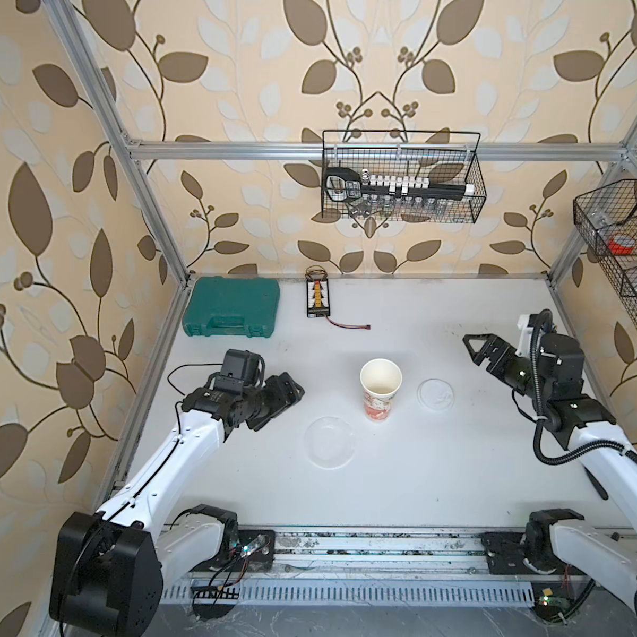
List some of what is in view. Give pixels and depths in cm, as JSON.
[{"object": "black handled scissors", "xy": [347, 174], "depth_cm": 82.0}, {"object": "white black connector strip", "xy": [382, 182], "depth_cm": 83.0}, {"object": "red item in basket", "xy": [617, 248], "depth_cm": 83.1}]
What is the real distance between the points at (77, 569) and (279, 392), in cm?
39.5
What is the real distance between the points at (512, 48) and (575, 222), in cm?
39.7
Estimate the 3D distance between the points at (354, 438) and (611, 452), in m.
0.523
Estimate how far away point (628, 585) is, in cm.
48.0
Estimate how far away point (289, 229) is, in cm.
114.1
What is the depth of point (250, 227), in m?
1.142
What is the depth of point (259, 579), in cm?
73.2
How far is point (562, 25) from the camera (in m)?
0.760
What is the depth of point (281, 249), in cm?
119.6
